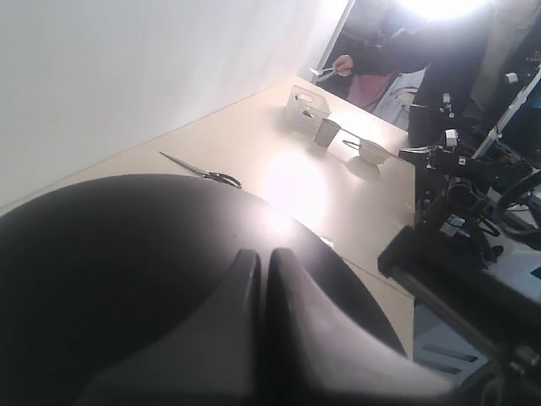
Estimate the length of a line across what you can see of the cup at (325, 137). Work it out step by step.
Physical span ~ 8.2 cm
Endpoints: (321, 146), (333, 121)
Span in the image = sqrt((333 - 321)**2 + (146 - 121)**2) = 28 px
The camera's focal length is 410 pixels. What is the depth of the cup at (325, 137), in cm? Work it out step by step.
Depth = focal length * physical span / span in the image = 410 * 8.2 / 28 = 120.1 cm
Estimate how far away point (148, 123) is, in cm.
80.3
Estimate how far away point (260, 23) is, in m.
1.039
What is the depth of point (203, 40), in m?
0.821
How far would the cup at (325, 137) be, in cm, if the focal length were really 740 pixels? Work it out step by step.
Depth = focal length * physical span / span in the image = 740 * 8.2 / 28 = 216.7 cm
